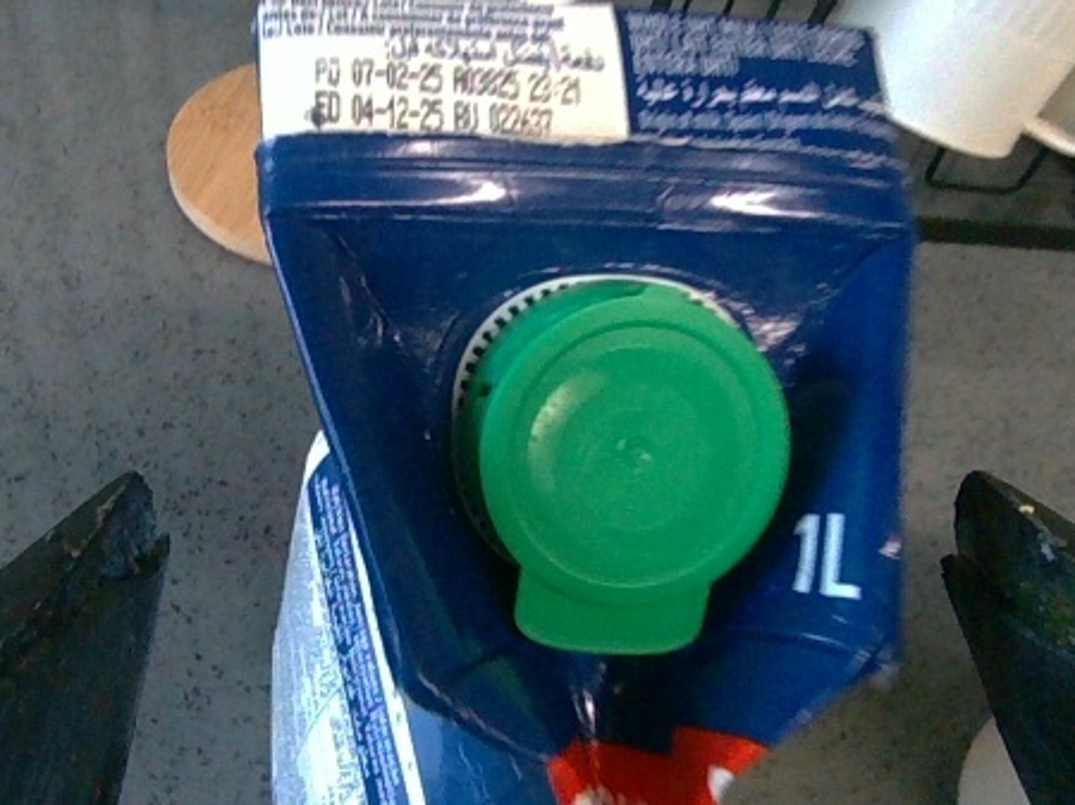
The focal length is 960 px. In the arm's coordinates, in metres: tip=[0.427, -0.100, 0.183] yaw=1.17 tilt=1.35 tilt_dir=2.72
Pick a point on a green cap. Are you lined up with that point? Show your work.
Green cap: pixel (624, 452)
Spot straight below the gripper: (538, 488)
Gap right in the image ≈ 0.003 m
Gap up in the image ≈ -0.010 m (measured parallel to the ground, though from here the point appears above the landing spot)
Image right, in the arm's axes = (cos(yaw), sin(yaw)) = (cos(1.17), sin(1.17)) = (0.390, 0.921)
Image up, in the arm's axes = (-sin(yaw), cos(yaw)) = (-0.921, 0.390)
Move = gap right × image right + gap up × image up = 0.003 × (0.390, 0.921) + (-0.010) × (-0.921, 0.390) = (0.010, -0.001) m
Goal = tip + move = (0.427, -0.100) + (0.010, -0.001) = (0.437, -0.101) m
Distance to move = √(0.010² + (-0.001)²) = 0.010 m
Lined up (within 0.02 m)? 0.010 < 0.02, so yes
